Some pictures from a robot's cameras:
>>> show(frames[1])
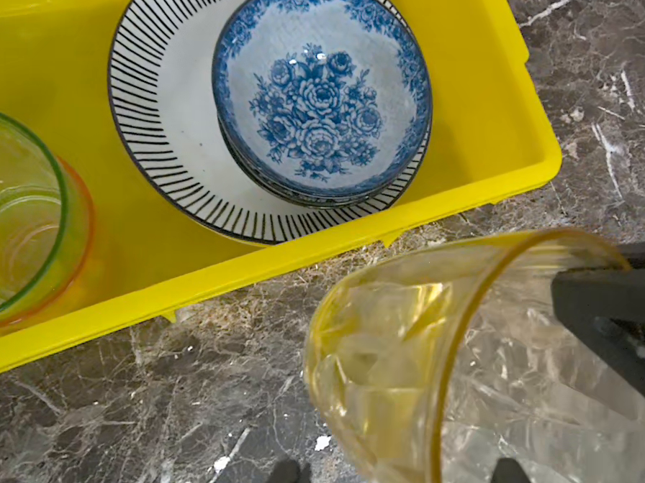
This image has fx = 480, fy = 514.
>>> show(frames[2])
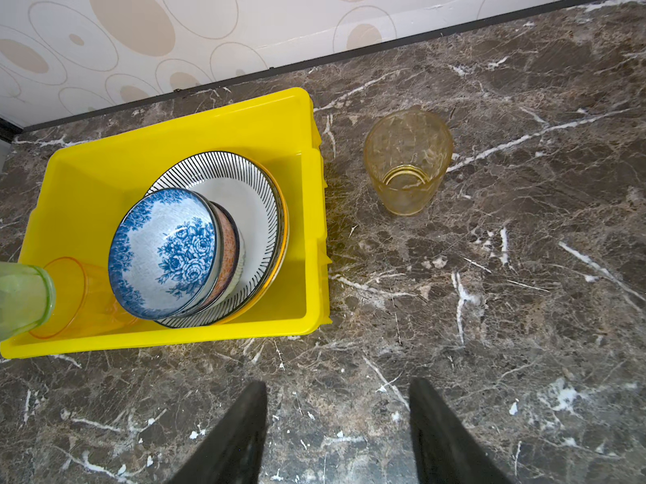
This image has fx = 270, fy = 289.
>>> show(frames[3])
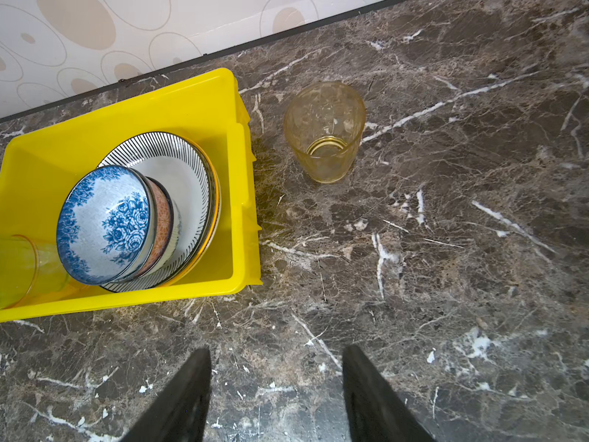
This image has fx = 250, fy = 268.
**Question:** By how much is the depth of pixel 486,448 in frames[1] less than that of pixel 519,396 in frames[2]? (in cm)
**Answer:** 12.5 centimeters

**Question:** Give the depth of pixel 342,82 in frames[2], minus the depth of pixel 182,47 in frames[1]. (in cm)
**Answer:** 7.8 centimeters

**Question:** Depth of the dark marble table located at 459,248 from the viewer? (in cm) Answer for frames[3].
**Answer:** 29.0 centimeters

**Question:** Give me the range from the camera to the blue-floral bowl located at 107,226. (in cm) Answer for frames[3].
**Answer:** 28.3 centimeters

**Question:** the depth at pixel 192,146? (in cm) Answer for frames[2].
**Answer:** 36.3 centimeters

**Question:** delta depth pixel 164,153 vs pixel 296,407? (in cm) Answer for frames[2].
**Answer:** 6.6 centimeters

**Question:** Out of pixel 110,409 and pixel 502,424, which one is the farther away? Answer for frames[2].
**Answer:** pixel 110,409

